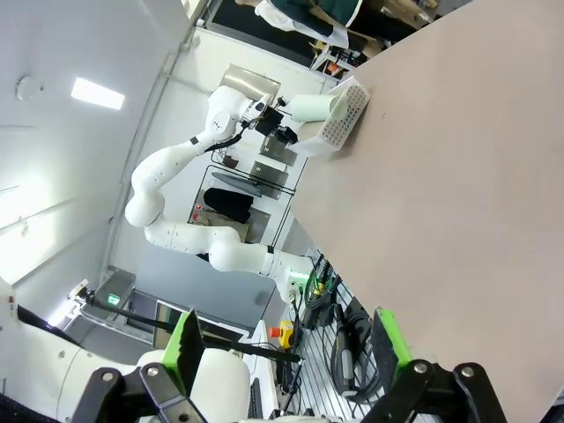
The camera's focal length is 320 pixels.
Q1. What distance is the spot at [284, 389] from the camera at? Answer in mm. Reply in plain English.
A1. The range from the camera to the spot at [284, 389] is 960 millimetres.

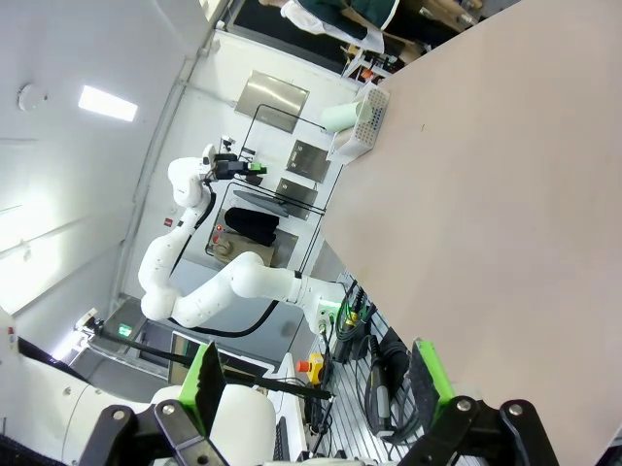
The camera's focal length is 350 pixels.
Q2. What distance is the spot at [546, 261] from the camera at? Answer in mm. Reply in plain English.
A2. The range from the camera to the spot at [546, 261] is 286 millimetres.

